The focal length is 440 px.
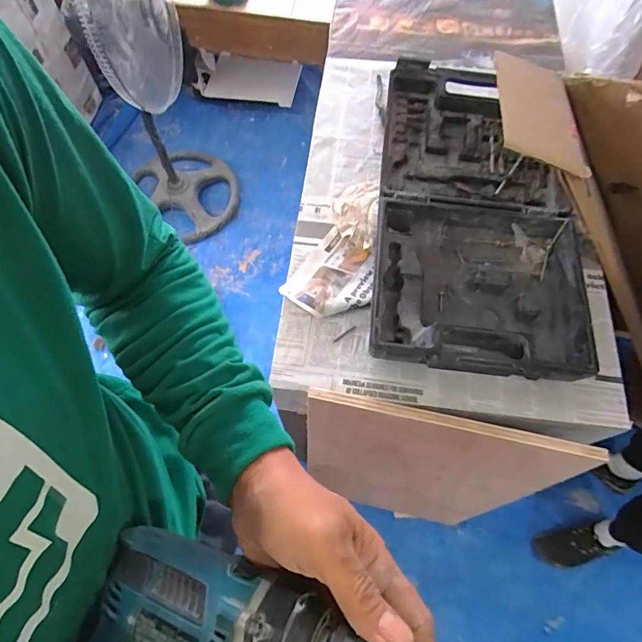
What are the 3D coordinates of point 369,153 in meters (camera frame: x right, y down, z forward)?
(0.102, -0.348, 0.921)

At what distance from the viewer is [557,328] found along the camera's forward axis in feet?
2.413

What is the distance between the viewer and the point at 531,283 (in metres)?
0.776

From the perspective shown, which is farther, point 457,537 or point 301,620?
point 457,537

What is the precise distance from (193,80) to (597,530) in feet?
7.292

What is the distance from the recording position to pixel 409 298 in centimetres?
72.9

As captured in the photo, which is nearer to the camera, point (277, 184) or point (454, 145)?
point (454, 145)

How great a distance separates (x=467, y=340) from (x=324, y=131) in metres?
0.577

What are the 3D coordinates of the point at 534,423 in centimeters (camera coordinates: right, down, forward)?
(33.4, 16.1, 69.1)

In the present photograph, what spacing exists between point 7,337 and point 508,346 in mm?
648

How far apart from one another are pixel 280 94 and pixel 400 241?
1450 millimetres

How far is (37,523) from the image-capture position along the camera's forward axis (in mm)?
242

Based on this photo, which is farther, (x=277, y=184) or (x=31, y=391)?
(x=277, y=184)

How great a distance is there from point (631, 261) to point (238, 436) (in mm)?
1095

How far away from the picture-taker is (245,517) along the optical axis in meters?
0.294

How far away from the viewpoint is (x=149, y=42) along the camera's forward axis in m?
1.200

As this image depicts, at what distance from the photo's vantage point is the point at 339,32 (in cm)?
106.5

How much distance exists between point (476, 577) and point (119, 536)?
127.8 centimetres

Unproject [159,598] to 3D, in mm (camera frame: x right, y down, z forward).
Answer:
(-104, 179, 284)

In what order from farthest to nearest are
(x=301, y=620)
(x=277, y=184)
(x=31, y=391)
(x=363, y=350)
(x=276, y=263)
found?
(x=277, y=184), (x=276, y=263), (x=363, y=350), (x=301, y=620), (x=31, y=391)

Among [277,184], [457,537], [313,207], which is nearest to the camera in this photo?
[313,207]

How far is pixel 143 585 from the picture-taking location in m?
0.294

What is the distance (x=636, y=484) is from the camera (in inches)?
51.28
